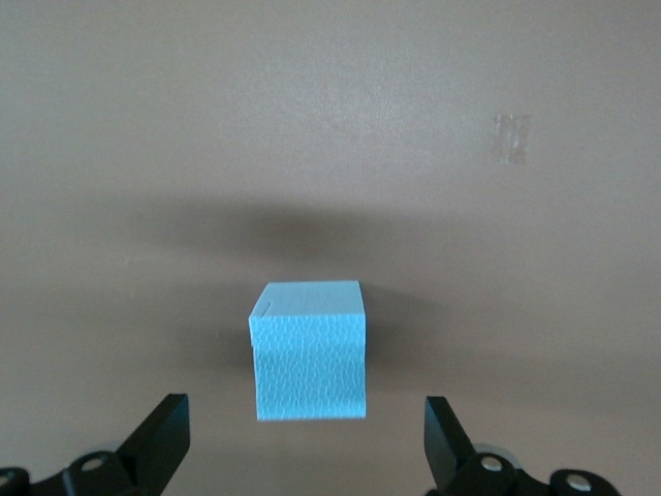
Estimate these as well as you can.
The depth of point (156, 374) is 0.276 metres.
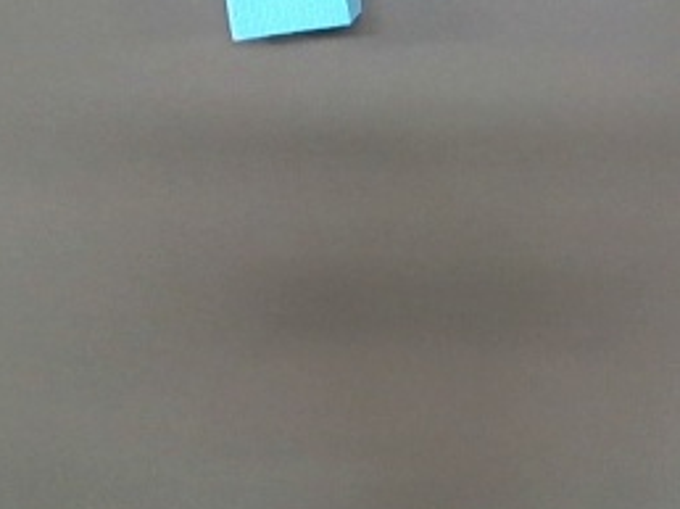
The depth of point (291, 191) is 0.589 metres.
